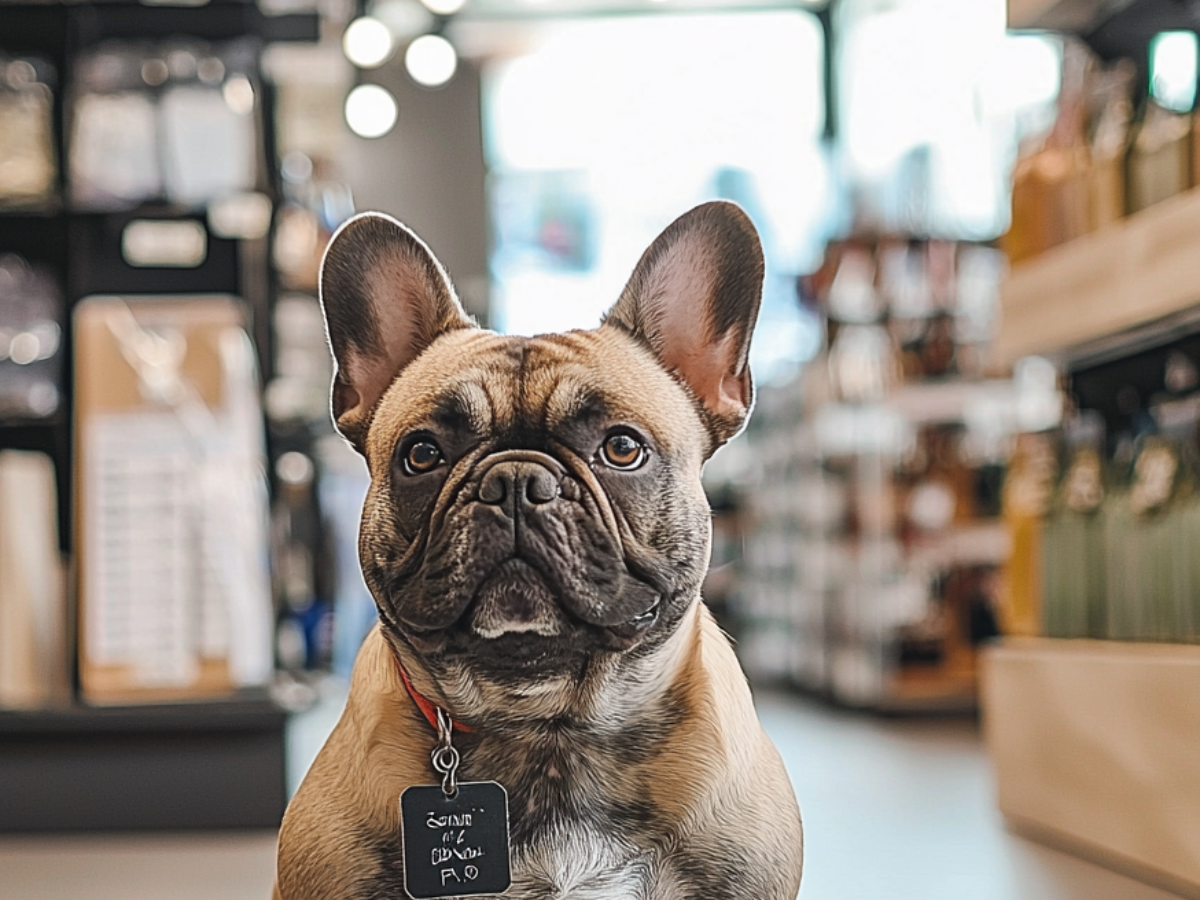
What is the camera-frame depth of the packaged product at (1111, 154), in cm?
411.3
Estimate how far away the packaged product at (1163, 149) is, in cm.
386.7
